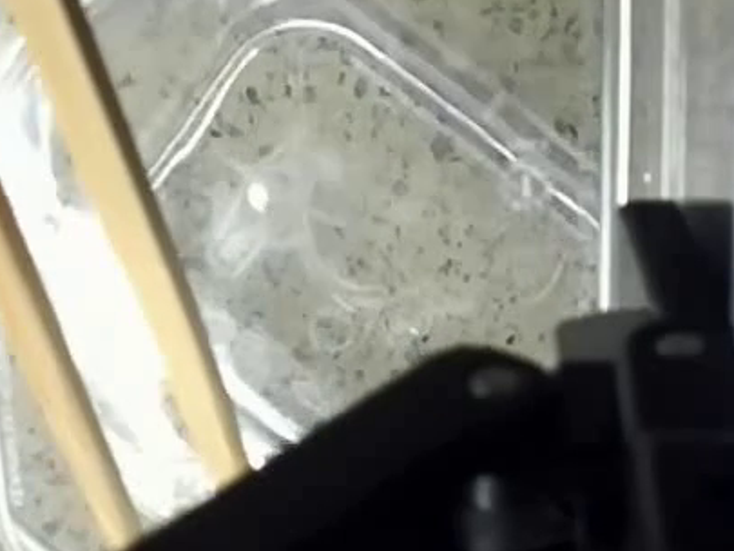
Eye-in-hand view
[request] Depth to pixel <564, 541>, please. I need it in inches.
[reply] Its depth is about 5.0 inches.
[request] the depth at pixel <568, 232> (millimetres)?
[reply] 325 millimetres from the camera.
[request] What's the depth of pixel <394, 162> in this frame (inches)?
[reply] About 12.9 inches.
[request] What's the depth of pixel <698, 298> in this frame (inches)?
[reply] Its depth is about 5.5 inches.
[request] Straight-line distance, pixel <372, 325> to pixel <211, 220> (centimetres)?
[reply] Roughly 4.8 centimetres.
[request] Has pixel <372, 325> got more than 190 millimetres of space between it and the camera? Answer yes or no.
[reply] yes
